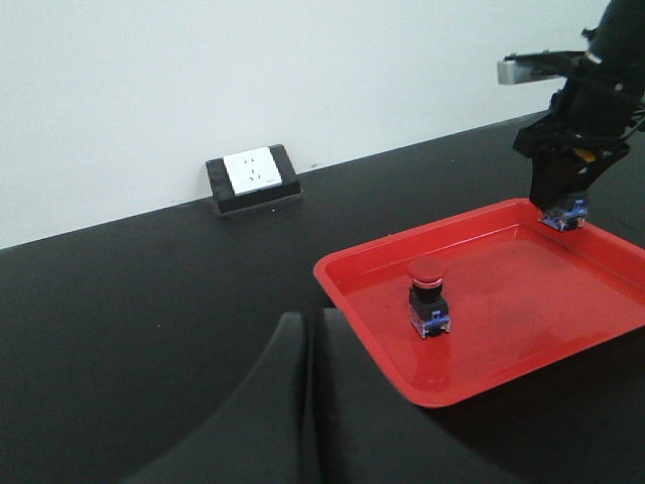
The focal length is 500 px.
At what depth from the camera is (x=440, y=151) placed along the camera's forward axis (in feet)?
3.136

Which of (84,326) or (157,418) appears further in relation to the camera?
(84,326)

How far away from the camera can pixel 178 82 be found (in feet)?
2.688

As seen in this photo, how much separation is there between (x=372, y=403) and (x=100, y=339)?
0.575 meters

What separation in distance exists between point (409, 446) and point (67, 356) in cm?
58.7

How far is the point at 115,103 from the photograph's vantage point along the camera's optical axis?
0.802 meters

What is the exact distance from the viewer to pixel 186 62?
81.0 cm

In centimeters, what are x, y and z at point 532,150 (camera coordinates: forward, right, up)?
(45.1, 19.8, 6.2)

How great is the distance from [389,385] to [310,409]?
3.1 cm

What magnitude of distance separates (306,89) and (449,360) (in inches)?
22.83

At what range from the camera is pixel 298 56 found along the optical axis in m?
0.866

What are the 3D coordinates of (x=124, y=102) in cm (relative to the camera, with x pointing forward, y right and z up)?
(80.6, -30.3, 19.0)

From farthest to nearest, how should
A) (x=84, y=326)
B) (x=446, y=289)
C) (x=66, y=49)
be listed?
(x=66, y=49) → (x=84, y=326) → (x=446, y=289)

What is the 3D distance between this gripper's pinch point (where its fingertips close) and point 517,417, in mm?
358

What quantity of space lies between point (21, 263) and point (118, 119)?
10.68 inches

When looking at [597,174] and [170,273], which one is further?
[170,273]

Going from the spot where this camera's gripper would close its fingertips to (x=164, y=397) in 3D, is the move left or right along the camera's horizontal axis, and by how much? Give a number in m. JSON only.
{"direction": "left", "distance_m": 0.143}

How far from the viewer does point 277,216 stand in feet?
2.639

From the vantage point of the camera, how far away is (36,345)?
0.587 metres

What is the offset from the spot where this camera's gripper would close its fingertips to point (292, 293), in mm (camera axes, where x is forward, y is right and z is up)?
(486, -24, -60)

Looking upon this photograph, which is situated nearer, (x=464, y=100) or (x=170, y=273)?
(x=170, y=273)

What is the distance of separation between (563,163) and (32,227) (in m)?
0.799

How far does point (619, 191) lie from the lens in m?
0.726

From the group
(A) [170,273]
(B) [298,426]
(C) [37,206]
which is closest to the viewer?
(B) [298,426]

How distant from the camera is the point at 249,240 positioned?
74.6cm

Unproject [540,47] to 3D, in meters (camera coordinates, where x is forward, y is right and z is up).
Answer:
(1.022, 0.464, 0.350)

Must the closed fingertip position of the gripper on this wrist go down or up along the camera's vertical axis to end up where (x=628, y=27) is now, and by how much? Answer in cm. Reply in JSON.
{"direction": "up", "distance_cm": 17.6}
